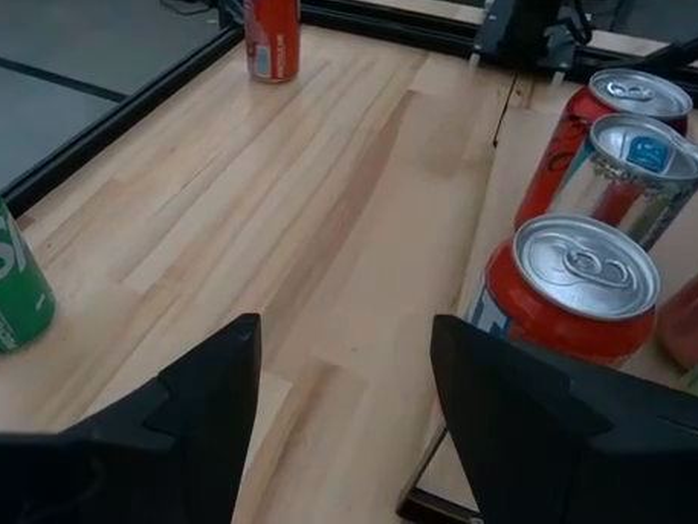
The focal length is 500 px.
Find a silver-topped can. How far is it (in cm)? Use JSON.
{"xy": [640, 167], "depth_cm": 21.8}
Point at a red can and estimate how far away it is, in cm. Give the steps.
Position in the image: (274, 14)
Opposite edges: (245, 28), (298, 28)
Span in the image = 298 - 245 = 53 px
Real span ≈ 6.2 cm
Depth = focal length · real span / span in the image = 500 · 6.2 / 53 = 58.5 cm
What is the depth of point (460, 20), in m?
0.726
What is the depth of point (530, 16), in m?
0.617
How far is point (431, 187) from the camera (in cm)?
48.4
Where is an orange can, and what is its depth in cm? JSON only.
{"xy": [565, 297], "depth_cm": 18.3}
